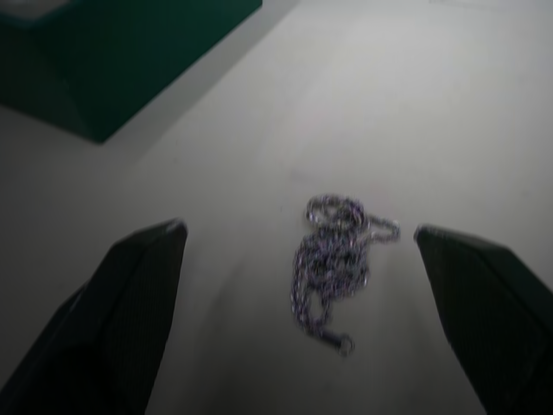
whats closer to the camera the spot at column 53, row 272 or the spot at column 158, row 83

The spot at column 53, row 272.

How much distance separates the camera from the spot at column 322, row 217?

~130 mm.

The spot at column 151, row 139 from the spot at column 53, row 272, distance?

~74 mm.

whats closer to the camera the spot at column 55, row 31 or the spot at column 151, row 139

The spot at column 55, row 31.

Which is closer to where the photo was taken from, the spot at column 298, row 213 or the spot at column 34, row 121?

The spot at column 298, row 213.

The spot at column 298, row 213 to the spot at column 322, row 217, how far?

~10 mm.

